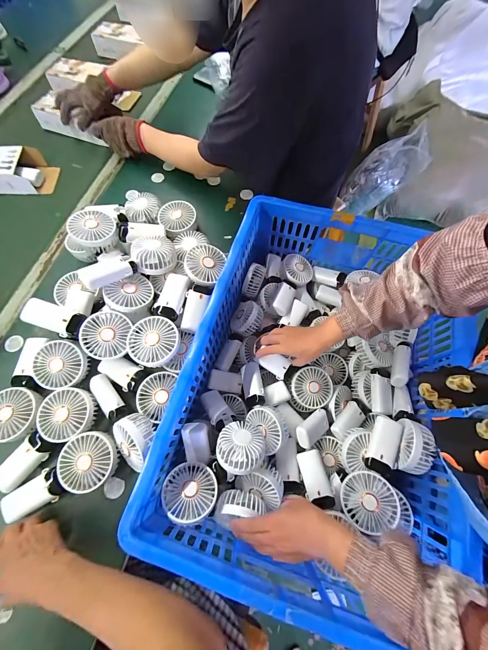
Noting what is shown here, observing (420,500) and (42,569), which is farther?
(420,500)

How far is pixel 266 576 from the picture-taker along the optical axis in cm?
36.4

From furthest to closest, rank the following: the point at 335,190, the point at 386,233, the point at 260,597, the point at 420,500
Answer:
the point at 335,190
the point at 386,233
the point at 420,500
the point at 260,597

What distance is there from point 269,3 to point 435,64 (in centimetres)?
172.8

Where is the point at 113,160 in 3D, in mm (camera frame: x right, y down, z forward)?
(-343, -430, 661)

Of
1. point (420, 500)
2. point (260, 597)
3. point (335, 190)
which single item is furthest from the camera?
point (335, 190)

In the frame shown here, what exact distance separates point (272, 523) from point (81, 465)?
1.024 ft

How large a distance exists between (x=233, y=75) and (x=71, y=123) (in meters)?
0.52

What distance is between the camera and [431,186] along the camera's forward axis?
1.34 meters

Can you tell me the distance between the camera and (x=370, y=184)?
128.9cm

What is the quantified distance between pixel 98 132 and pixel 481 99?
211.1cm

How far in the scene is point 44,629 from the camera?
1.193ft

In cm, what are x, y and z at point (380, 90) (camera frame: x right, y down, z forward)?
(63.7, -109.6, 117.9)

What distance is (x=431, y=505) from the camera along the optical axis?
40.5 centimetres

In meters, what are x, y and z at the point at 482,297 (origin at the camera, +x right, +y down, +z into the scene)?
(0.282, -0.033, 0.299)

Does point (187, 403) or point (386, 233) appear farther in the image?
point (386, 233)

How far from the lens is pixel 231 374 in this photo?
577 mm

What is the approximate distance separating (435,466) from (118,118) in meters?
0.99

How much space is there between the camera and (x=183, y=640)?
11.05 inches

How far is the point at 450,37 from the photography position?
4.818 ft

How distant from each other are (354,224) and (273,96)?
275 mm

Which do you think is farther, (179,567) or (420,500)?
(420,500)

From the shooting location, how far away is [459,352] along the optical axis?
1.439 ft
